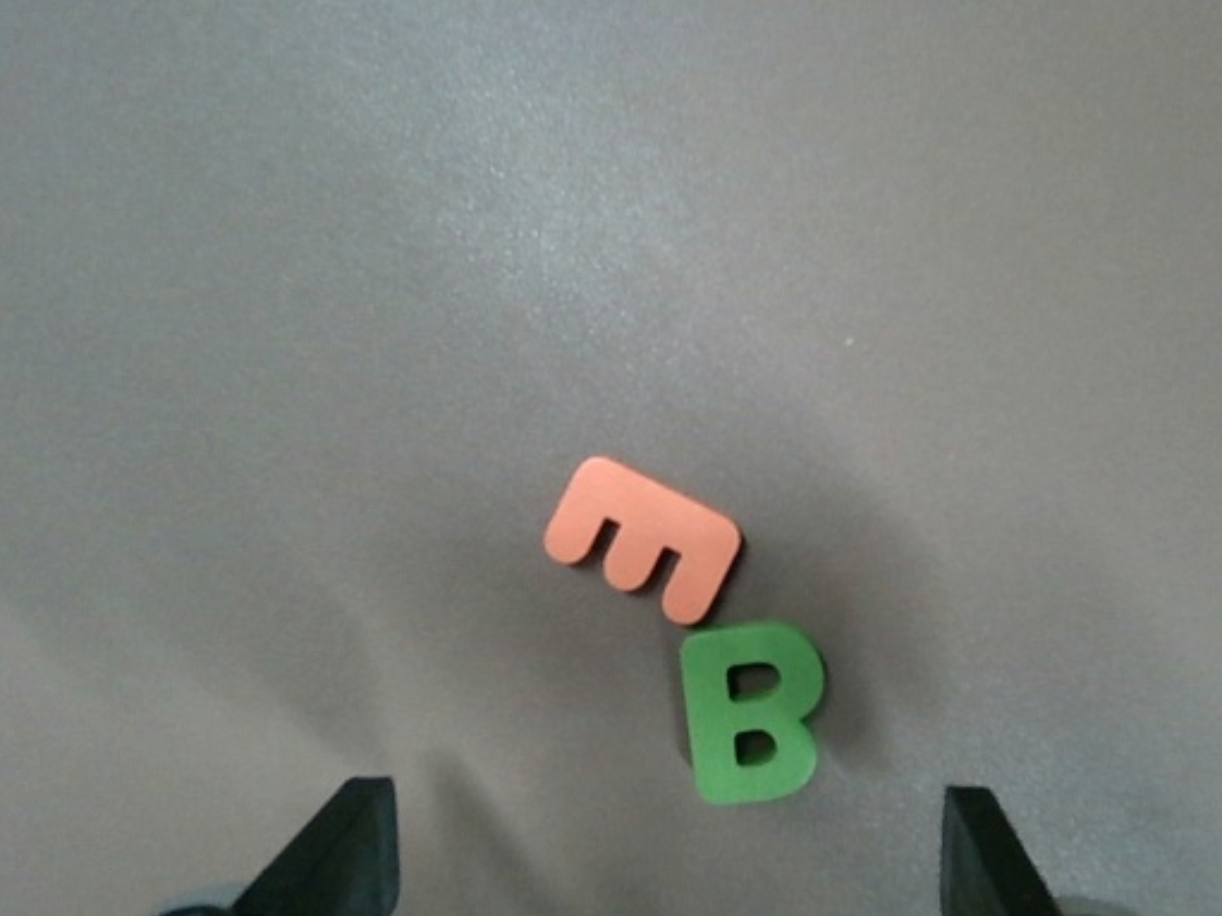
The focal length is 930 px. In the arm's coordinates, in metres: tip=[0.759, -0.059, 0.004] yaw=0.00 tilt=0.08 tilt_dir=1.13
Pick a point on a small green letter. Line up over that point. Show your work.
Small green letter: at (730, 718)
Spot straight below the gripper: (673, 812)
Error right in the image: about 0.011 m
Error up in the image: about 0.019 m
Image right, in the arm's axes = (cos(yaw), sin(yaw)) = (cos(0.00), sin(0.00)) = (1.000, 0.000)
Image up, in the arm's axes = (-sin(yaw), cos(yaw)) = (0.000, 1.000)
Move = error right * image right + error up * image up = 0.011 * (1.000, 0.000) + 0.019 * (0.000, 1.000) = (0.011, 0.019) m
New position = tip + move = (0.759, -0.059) + (0.011, 0.019) = (0.770, -0.040) m
Length of the move = sqrt(0.011^2 + 0.019^2) = 0.022 m
Lined up before the move (within 0.02 m)? 0.022 >= 0.02, so no
